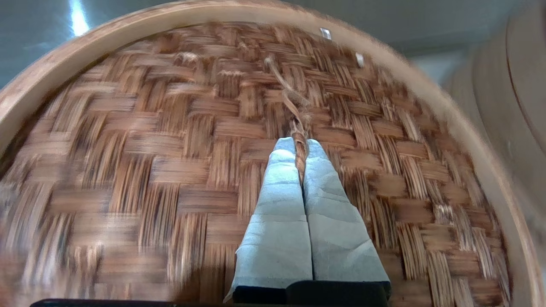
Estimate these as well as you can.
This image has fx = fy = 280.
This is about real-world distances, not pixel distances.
As the crow flies, the point at (187, 202) to the point at (477, 63) is two hundred seventy-nine millimetres.
The range from the camera to the point at (173, 139) is one hundred fifty millimetres.
The distance between the lens and the point at (188, 174) is one hundred forty-one millimetres.
The vector from the point at (146, 174) to the point at (188, 174) has a length of twenty millimetres.
From the viewpoint of this photo, the point at (477, 63) is two hundred fifty millimetres away.
The distance from the camera to the point at (146, 174) is one hundred thirty-seven millimetres.
